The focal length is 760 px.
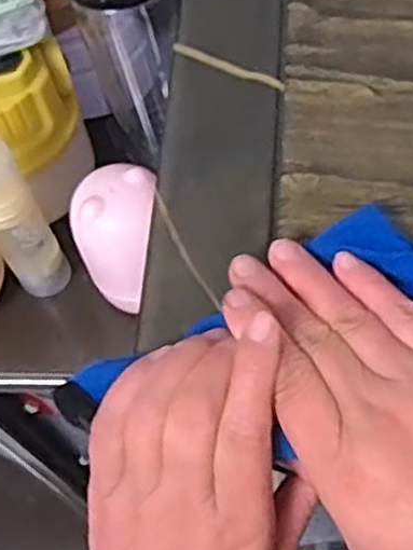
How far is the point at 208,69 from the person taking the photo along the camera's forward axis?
1.394 feet

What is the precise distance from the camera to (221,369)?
304mm

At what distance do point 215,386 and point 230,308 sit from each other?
0.129 ft

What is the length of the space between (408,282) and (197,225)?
108 millimetres

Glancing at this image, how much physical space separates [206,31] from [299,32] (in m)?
0.05

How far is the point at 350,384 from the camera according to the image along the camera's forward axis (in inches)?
11.82

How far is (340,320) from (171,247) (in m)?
0.10

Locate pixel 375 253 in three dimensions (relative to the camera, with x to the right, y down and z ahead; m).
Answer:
(0.078, -0.010, 0.343)

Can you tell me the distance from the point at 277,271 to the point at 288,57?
0.15 m

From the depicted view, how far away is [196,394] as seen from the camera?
299mm

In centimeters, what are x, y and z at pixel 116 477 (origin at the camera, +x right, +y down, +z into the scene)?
(-3.7, 8.5, 32.3)

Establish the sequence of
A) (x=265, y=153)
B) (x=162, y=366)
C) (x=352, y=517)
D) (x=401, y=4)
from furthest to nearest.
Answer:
1. (x=401, y=4)
2. (x=265, y=153)
3. (x=162, y=366)
4. (x=352, y=517)

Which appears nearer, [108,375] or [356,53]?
[108,375]

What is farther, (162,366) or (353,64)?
(353,64)

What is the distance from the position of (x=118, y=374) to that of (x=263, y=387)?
70mm

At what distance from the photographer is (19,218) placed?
0.47m

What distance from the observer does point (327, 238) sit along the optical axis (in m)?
0.36

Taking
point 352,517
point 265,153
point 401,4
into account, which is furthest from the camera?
point 401,4

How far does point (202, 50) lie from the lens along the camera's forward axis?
0.43m

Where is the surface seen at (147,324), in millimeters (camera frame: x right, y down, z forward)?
(-26, 23, 354)

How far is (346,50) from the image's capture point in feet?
1.41

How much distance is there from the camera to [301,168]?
1.287ft
